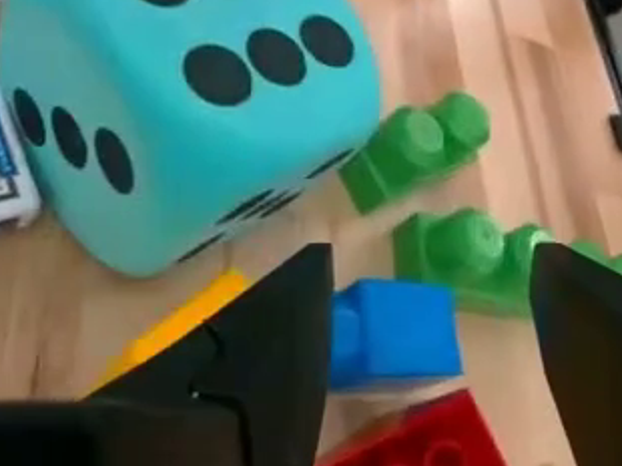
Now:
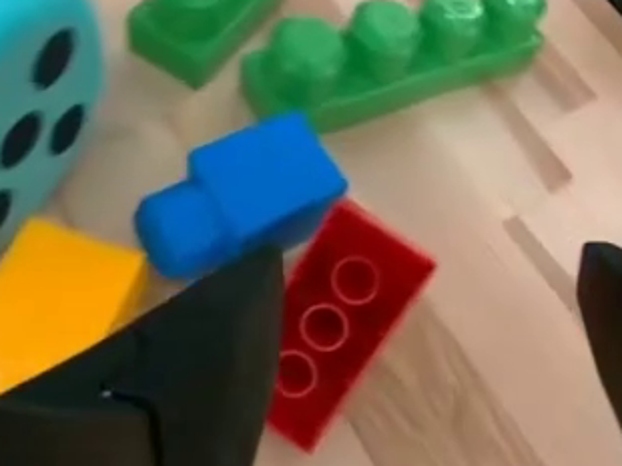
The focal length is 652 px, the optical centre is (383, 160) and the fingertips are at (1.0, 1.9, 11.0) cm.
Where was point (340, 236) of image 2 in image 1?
[451, 420]
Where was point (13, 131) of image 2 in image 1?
[270, 199]
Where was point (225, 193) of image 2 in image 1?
[375, 327]
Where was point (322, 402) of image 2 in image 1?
out of view
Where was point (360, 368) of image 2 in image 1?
out of view
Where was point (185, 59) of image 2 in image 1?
[376, 191]
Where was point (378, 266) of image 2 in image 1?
[470, 463]
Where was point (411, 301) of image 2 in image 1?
out of view
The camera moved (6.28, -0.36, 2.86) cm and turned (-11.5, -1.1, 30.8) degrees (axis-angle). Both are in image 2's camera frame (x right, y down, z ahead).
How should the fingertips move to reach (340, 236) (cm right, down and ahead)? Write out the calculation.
In image 1: (451, 420)
Lens distortion: small
Corrected for the turn = (451, 420) rotated by (11.5, 1.1, -30.8) degrees = (544, 214)
Parallax in x = 544 − 340 = 204 px
Pixels from centre = 544 − 383 = 161 px
Depth = (focal length × move right − pixels from centre × move ahead) ÷ parallax = (652 × 6.28 − 161 × 2.86) ÷ 204 = (4094.56 − 460.46) ÷ 204 = 3634.1 ÷ 204 = 17.8 cm
Right of the camera = (x − centre x) × depth ÷ focal length = (340 − 383) × 17.8 ÷ 652 = -1.2 cm
Down from the camera = (y − centre y) × depth ÷ focal length = (236 − 160) × 17.8 ÷ 652 = 2.1 cm
Offset = (right, down, depth) − fingertips = (-1.2, 2.1, 17.8) − (1.0, 1.9, 11.0) = (-2.2, 0.2, 6.8) cm
Between the fingers? no
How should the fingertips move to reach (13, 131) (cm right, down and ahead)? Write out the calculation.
In image 1: (270, 199)
Lens distortion: small
Corrected for the turn = (270, 199) rotated by (11.5, 1.1, -30.8) degrees = (284, 123)
Parallax in x = 284 − 13 = 271 px
Pixels from centre = 284 − 383 = -99 px
Depth = (focal length × move right − pixels from centre × move ahead) ÷ parallax = (652 × 6.28 − (-99) × 2.86) ÷ 271 = (4094.56 − (-283.14)) ÷ 271 = 4377.7 ÷ 271 = 16.2 cm
Right of the camera = (x − centre x) × depth ÷ focal length = (13 − 383) × 16.2 ÷ 652 = -9.2 cm
Down from the camera = (y − centre y) × depth ÷ focal length = (131 − 160) × 16.2 ÷ 652 = -0.7 cm
Offset = (right, down, depth) − fingertips = (-9.2, -0.7, 16.2) − (1.0, 1.9, 11.0) = (-10.2, -2.6, 5.2) cm
Between the fingers? no
